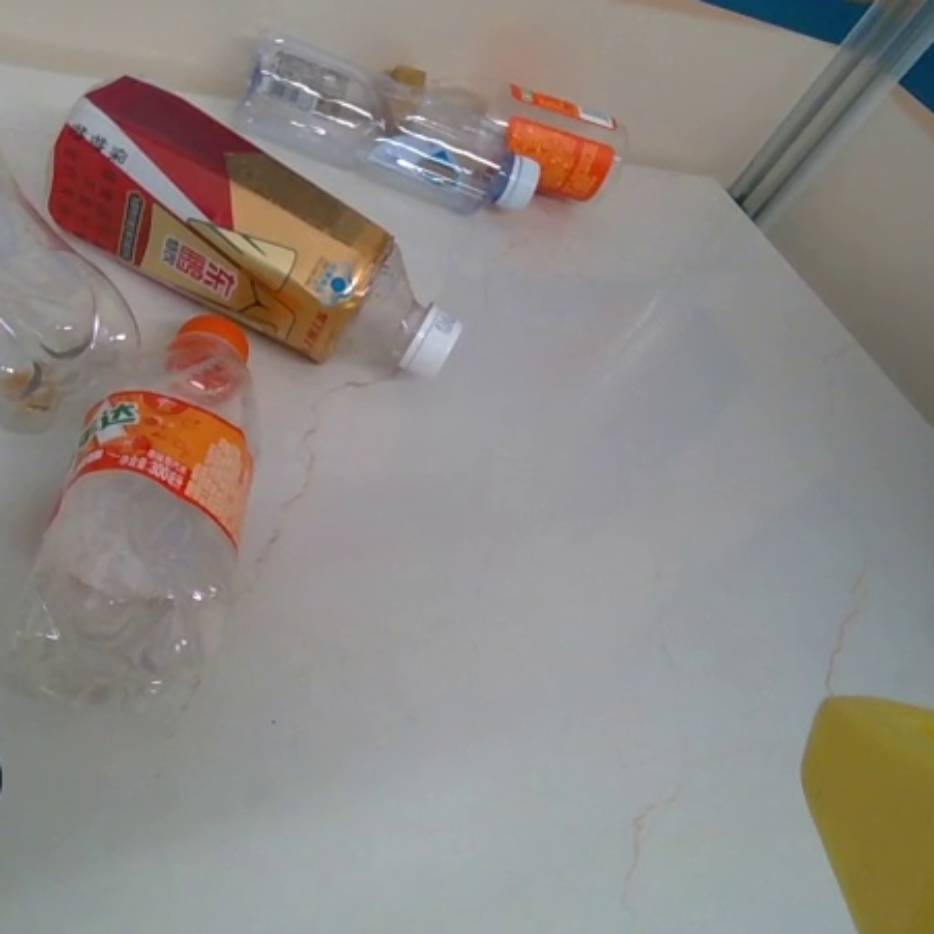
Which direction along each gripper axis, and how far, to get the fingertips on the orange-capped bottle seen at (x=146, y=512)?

Left by 7.0cm / down by 4.6cm / forward by 12.8cm.

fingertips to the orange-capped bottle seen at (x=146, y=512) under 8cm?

No.

